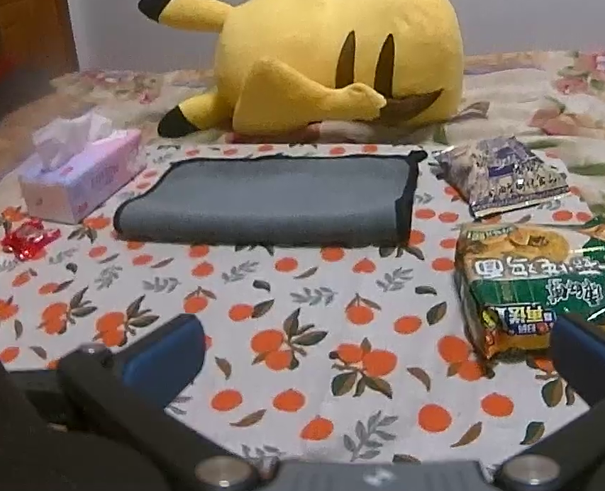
**Question:** Which of pixel (340, 221) and pixel (206, 144) is at the front, depth-wise?
**Answer:** pixel (340, 221)

**Question:** Estimate the distance between the camera and pixel (218, 247). I need it in inches. Digits only.
**Answer:** 20.1

**Question:** please estimate depth for pixel (404, 123)
I need it in inches. Digits only.
**Answer:** 30.1

